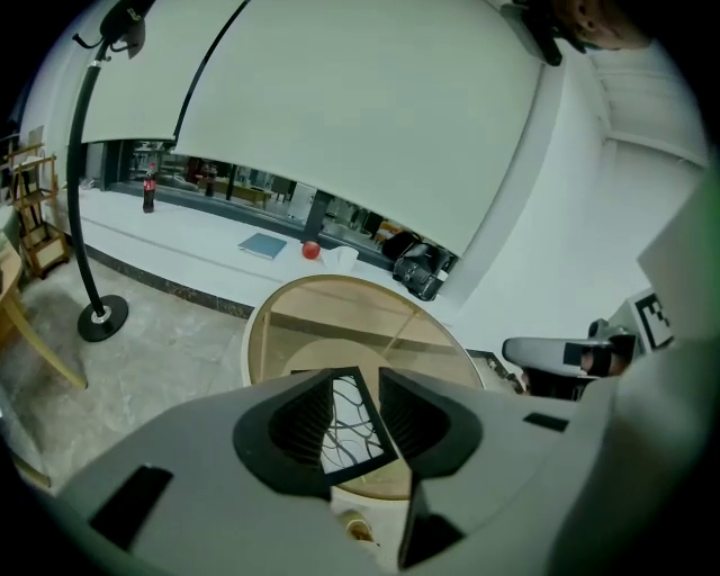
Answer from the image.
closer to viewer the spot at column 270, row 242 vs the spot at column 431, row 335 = the spot at column 431, row 335
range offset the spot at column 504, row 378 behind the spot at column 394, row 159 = 56 centimeters
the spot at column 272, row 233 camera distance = 80 centimeters
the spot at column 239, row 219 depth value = 77 centimeters
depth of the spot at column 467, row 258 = 96 centimeters
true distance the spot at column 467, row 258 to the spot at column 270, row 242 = 110 centimeters
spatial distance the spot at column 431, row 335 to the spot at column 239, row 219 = 108 centimeters
